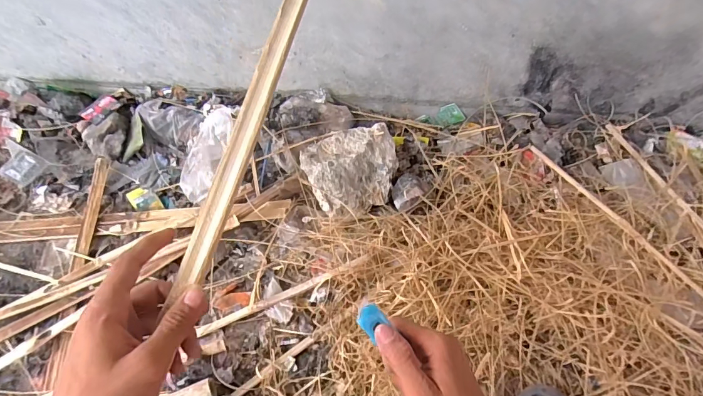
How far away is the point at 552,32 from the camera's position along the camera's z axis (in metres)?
0.87

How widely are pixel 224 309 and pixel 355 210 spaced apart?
1.117 ft

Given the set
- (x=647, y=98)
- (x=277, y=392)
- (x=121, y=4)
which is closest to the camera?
(x=277, y=392)

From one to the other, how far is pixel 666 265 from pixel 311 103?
0.88m

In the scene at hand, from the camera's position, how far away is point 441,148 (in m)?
1.05

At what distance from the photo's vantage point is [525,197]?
952 mm

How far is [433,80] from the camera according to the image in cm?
99.6

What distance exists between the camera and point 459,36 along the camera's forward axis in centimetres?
89.6

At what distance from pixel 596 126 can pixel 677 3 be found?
0.29 metres

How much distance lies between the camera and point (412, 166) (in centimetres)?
101.0

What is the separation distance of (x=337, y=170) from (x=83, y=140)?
0.67m

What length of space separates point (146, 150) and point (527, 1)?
943 millimetres

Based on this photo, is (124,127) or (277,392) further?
(124,127)

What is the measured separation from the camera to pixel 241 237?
0.87 meters

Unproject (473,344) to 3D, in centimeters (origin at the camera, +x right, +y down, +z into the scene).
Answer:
(22.4, 26.9, 73.1)

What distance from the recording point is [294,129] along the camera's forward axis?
995 millimetres

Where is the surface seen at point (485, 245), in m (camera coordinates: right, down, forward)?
(0.284, 0.100, 0.843)

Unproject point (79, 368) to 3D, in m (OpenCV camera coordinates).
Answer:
(-0.176, 0.110, 0.258)

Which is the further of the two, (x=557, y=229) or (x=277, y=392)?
(x=557, y=229)

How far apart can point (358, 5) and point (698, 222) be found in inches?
34.65

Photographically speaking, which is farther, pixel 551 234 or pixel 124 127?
pixel 124 127

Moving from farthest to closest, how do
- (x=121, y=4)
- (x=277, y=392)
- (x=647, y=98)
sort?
1. (x=647, y=98)
2. (x=121, y=4)
3. (x=277, y=392)

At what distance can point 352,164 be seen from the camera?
89.3 cm
